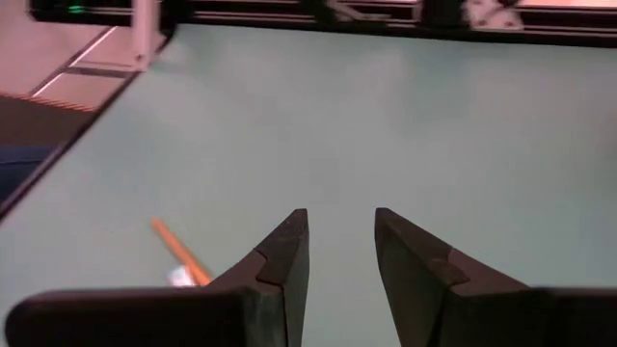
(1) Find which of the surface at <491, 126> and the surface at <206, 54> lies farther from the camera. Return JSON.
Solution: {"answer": "surface at <206, 54>"}
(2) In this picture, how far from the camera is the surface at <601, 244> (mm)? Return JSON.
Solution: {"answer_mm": 217}
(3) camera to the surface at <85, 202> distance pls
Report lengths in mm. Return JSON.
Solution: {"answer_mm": 273}
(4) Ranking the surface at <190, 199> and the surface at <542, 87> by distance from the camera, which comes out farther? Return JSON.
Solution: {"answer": "surface at <542, 87>"}
